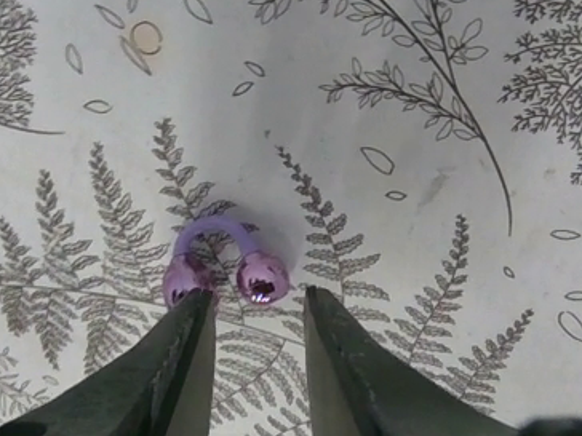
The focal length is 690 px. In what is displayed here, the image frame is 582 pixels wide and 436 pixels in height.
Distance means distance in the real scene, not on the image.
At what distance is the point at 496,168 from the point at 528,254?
22mm

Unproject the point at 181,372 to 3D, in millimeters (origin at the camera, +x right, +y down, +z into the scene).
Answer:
(-16, 22, 98)

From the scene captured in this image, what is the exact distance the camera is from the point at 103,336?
0.627ft

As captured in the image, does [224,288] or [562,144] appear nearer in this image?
[562,144]

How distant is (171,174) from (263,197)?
0.076ft

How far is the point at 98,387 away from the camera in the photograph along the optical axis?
0.09 m

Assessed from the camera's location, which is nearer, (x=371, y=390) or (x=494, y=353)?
(x=371, y=390)

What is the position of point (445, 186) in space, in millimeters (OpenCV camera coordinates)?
(34, -7, 154)

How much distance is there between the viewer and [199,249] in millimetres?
174

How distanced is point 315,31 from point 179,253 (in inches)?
2.53

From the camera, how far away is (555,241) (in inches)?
6.07

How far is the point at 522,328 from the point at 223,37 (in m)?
0.10

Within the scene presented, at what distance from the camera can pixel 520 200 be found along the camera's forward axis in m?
0.15

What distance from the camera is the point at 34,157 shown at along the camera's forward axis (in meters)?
0.17

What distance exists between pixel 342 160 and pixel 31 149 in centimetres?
7.9

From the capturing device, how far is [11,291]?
19.2 centimetres

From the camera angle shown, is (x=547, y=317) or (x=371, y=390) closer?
(x=371, y=390)

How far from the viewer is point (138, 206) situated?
0.17m

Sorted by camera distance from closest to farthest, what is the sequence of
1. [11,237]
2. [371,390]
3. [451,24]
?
[371,390]
[451,24]
[11,237]

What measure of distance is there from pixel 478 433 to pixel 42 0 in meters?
0.13

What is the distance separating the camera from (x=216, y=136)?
6.34 inches

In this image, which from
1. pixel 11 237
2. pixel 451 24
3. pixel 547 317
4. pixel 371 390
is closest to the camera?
pixel 371 390

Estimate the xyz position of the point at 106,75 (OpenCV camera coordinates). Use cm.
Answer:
(-4.3, -3.3, 16.1)
